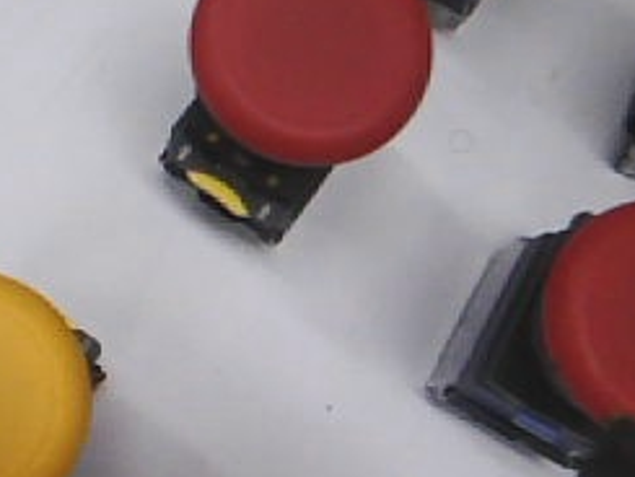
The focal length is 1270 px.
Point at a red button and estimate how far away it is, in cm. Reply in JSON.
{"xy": [309, 29], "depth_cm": 19.8}
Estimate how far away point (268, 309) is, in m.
0.265
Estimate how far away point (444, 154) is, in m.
0.273
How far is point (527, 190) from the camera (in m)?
0.273
